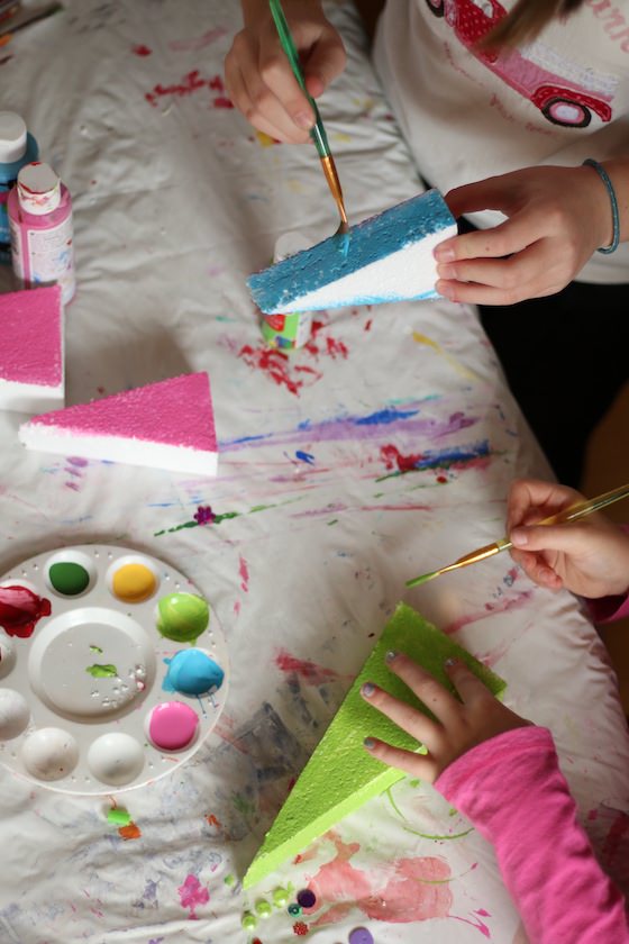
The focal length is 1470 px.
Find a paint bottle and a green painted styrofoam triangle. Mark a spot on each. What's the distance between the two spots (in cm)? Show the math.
Paint bottle: pixel (42, 230), depth ≈ 100.5 cm
Green painted styrofoam triangle: pixel (346, 736), depth ≈ 93.3 cm
Difference in the image plane ≈ 39.3 cm
Depth difference = 100.5 - 93.3 = 7.2 cm
Total distance = √(difference in the image plane² + depth difference²) = √(39.3² + 7.2²) = 40.0 cm
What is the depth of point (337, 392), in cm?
108.2
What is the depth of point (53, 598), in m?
0.950
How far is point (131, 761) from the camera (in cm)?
91.6
